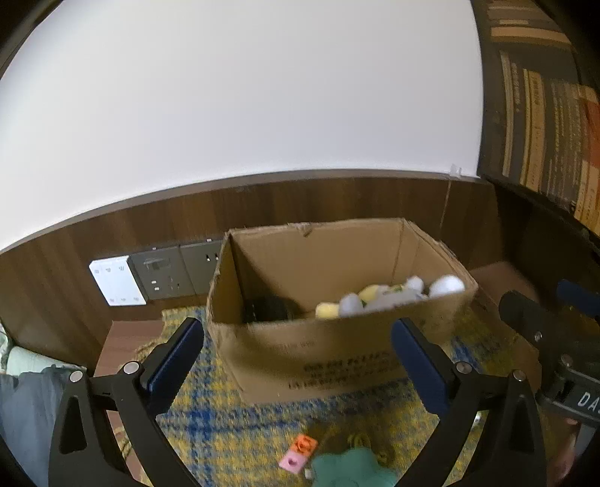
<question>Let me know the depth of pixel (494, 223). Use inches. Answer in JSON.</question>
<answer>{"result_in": 14.6}</answer>
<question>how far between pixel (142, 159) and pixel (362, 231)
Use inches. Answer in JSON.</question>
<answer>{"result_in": 12.3}</answer>
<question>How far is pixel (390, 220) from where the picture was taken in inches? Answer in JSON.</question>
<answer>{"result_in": 11.1}</answer>
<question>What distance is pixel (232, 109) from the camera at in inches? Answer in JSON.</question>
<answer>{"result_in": 9.6}</answer>
